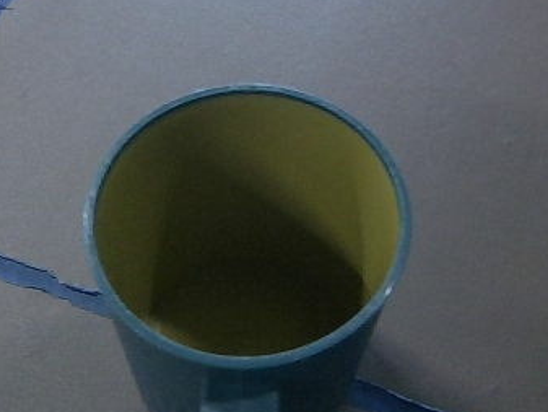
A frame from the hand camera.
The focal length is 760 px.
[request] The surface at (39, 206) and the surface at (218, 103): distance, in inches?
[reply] around 4.7in
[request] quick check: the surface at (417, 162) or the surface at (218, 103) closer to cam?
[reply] the surface at (218, 103)
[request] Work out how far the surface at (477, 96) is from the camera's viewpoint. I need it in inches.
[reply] around 13.5in
